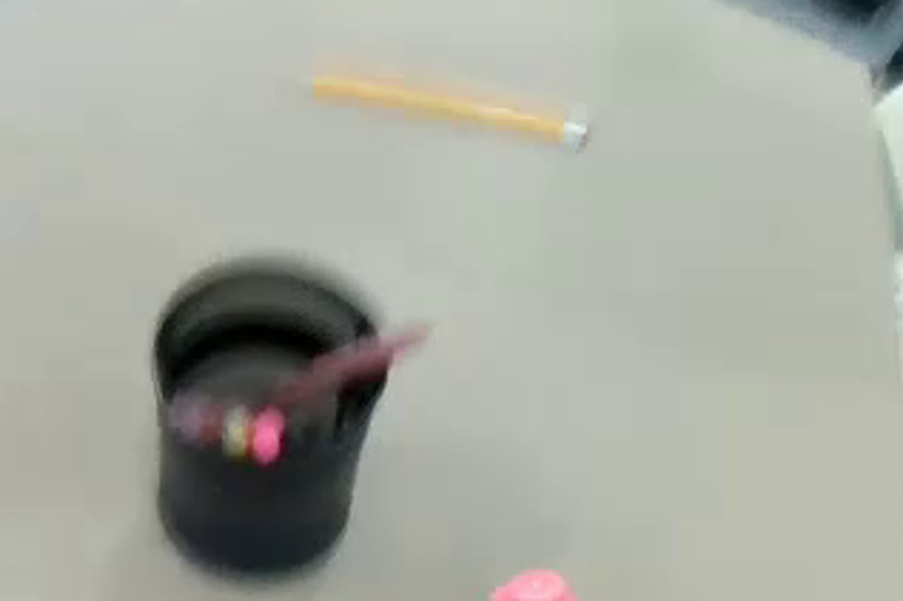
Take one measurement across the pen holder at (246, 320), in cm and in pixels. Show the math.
True size ≈ 12.2 cm
Edge pixels: (270, 260), (270, 571)
Size in pixels = 571 - 260 = 311 px
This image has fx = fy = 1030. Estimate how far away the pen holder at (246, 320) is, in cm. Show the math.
Depth = focal length * true size / size in pixels = 1030 * 12.2 / 311 = 40.4 cm
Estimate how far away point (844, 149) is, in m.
0.701
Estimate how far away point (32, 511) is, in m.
0.397
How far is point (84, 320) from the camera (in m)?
0.450
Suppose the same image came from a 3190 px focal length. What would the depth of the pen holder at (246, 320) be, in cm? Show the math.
Depth = focal length * true size / size in pixels = 3190 * 12.2 / 311 = 125.1 cm
